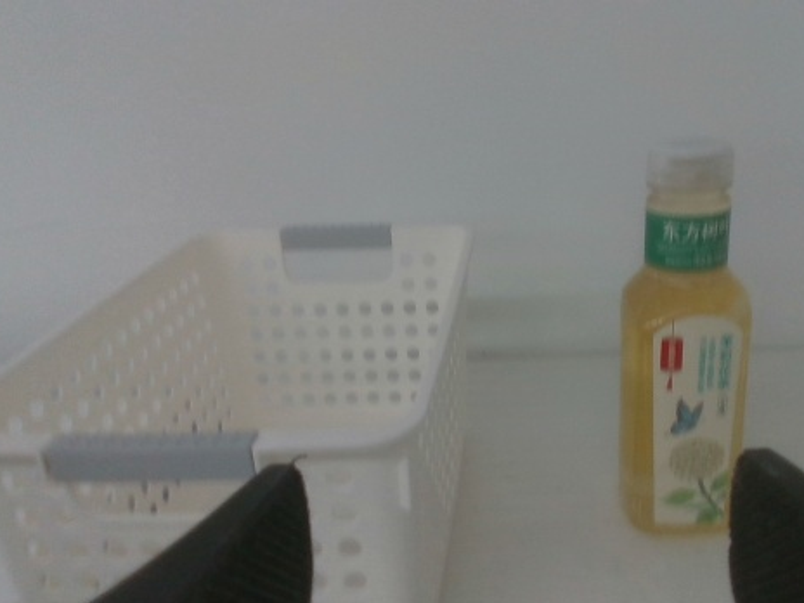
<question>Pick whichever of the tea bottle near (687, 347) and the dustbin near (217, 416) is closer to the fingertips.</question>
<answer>the tea bottle</answer>
